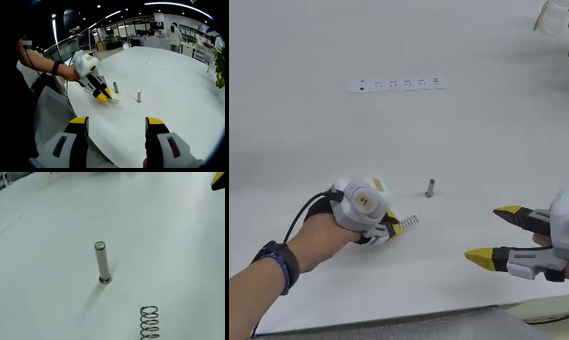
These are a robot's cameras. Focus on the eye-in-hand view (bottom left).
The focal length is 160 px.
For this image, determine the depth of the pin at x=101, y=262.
The depth is 18.5 cm.
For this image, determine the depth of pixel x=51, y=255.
The depth is 25.9 cm.
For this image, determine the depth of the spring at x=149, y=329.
The depth is 15.3 cm.
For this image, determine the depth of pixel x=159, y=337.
The depth is 14.7 cm.
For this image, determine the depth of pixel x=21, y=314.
The depth is 18.2 cm.
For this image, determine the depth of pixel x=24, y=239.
The depth is 30.8 cm.
